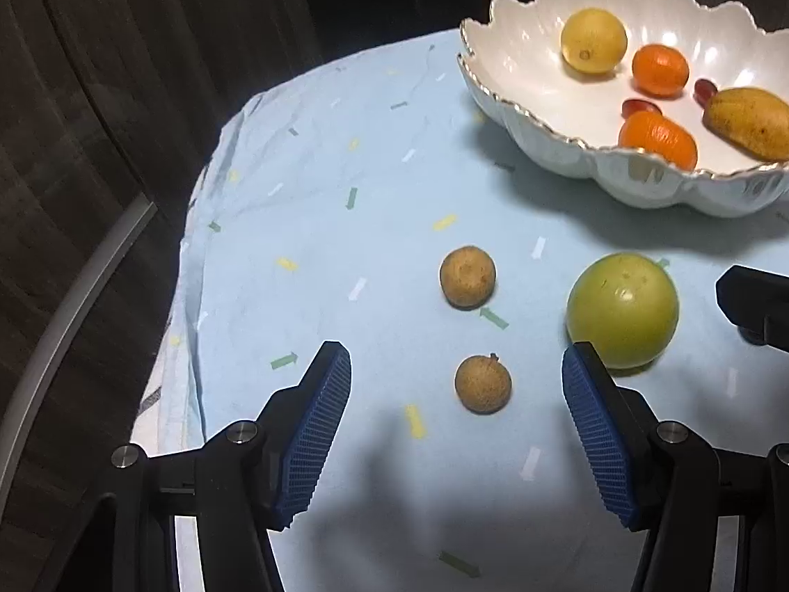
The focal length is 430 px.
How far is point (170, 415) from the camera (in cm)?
16.6
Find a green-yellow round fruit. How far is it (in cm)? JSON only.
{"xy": [621, 308], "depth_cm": 14.6}
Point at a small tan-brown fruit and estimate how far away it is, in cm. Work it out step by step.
Location: (482, 383)
Opposite edges: (455, 387), (511, 381)
Size in pixels = √((511 − 455)² + (387 − 381)²) = 56 px
Real size ≈ 2.2 cm
Distance from the camera = focal length × real size / size in pixels = 430 × 2.2 / 56 = 16.9 cm
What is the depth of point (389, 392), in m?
0.172
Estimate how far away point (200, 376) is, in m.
0.181
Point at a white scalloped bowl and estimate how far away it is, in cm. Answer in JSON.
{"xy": [563, 120], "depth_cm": 28.2}
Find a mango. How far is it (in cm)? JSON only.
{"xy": [753, 120], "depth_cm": 21.8}
